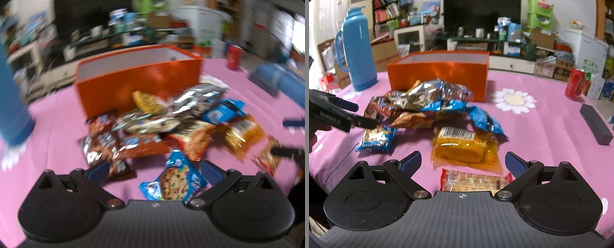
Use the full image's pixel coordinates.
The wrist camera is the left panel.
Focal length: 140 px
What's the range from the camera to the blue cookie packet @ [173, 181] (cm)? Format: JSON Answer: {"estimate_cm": 16.9}
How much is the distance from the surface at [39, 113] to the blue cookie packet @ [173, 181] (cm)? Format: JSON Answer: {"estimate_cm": 42.9}
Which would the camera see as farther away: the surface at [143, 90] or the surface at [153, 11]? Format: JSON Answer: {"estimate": "surface at [153, 11]"}
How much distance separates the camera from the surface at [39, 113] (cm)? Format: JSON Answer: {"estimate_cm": 32.8}
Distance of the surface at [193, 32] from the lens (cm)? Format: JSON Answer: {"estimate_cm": 160.3}
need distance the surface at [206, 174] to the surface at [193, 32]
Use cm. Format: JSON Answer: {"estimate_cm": 205.6}
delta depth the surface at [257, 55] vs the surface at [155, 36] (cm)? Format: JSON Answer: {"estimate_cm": 150.4}
